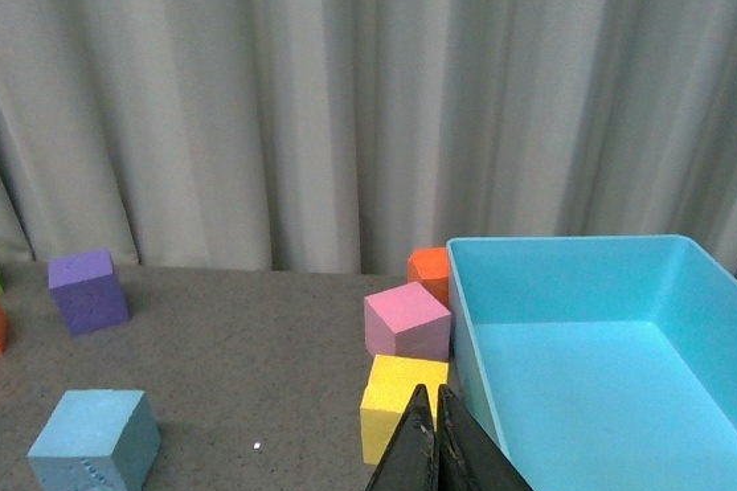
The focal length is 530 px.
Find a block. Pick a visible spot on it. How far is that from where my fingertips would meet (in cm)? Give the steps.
Where the fingertips would meet: at (416, 398), depth ≈ 10.0 cm
Block: at (90, 458), depth ≈ 34.5 cm
Ahead = object depth - fingertip depth = 34.5 - 10.0 = 24.5 cm
Right of the fingertips ≈ -19.5 cm
Down from the fingertips ≈ 9.5 cm
Straight-line distance = √(ahead² + right² + down²) = √(24.5² + (-19.5)² + 9.5²) = 32.7 cm
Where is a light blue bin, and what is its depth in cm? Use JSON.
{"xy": [631, 379], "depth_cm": 49.0}
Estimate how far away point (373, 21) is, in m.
0.549
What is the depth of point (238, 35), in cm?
52.9
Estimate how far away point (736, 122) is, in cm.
57.0
